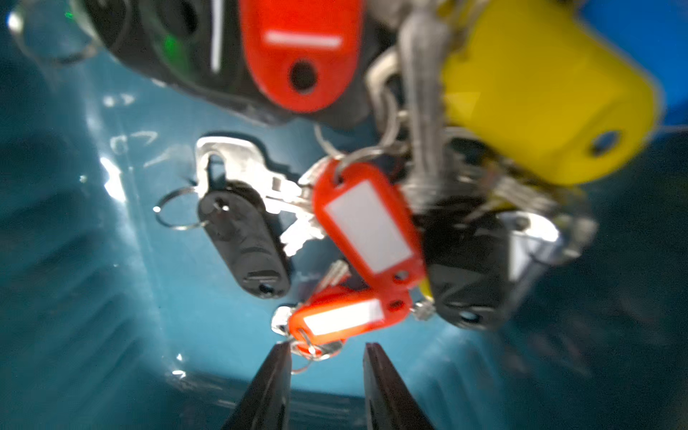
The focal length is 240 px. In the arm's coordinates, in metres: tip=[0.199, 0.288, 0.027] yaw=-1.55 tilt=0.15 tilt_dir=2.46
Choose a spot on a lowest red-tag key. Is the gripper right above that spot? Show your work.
Lowest red-tag key: pixel (343, 316)
Spot straight below the gripper: (336, 341)
Error right in the image ≈ 0.002 m
Error up in the image ≈ 0.016 m
Image right, in the arm's axes = (cos(yaw), sin(yaw)) = (cos(-1.55), sin(-1.55)) = (0.021, -1.000)
Image up, in the arm's axes = (-sin(yaw), cos(yaw)) = (1.000, 0.021)
Move = error right × image right + error up × image up = 0.002 × (0.021, -1.000) + 0.016 × (1.000, 0.021) = (0.016, -0.002) m
Target = tip + move = (0.199, 0.288) + (0.016, -0.002) = (0.215, 0.286) m
Distance to move = √(0.016² + (-0.002)²) = 0.016 m
Lined up (within 0.02 m)? 0.016 < 0.02, so yes
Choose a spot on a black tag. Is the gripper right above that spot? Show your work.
Black tag: pixel (245, 242)
Spot straight below the gripper: (336, 341)
Error right in the image ≈ -0.030 m
Error up in the image ≈ 0.045 m
Image right, in the arm's axes = (cos(yaw), sin(yaw)) = (cos(-1.55), sin(-1.55)) = (0.021, -1.000)
Image up, in the arm's axes = (-sin(yaw), cos(yaw)) = (1.000, 0.021)
Move = error right × image right + error up × image up = -0.030 × (0.021, -1.000) + 0.045 × (1.000, 0.021) = (0.044, 0.031) m
Target = tip + move = (0.199, 0.288) + (0.044, 0.031) = (0.243, 0.319) m
Distance to move = √(0.044² + 0.031²) = 0.054 m
Lined up (within 0.02 m)? 0.054 ≥ 0.02, so no
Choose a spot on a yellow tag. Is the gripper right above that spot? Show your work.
Yellow tag: pixel (540, 92)
Spot straight below the gripper: (336, 341)
Error right in the image ≈ 0.038 m
Error up in the image ≈ 0.088 m
Image right, in the arm's axes = (cos(yaw), sin(yaw)) = (cos(-1.55), sin(-1.55)) = (0.021, -1.000)
Image up, in the arm's axes = (-sin(yaw), cos(yaw)) = (1.000, 0.021)
Move = error right × image right + error up × image up = 0.038 × (0.021, -1.000) + 0.088 × (1.000, 0.021) = (0.089, -0.036) m
Target = tip + move = (0.199, 0.288) + (0.089, -0.036) = (0.288, 0.252) m
Distance to move = √(0.089² + (-0.036)²) = 0.096 m
Lined up (within 0.02 m)? 0.096 ≥ 0.02, so no
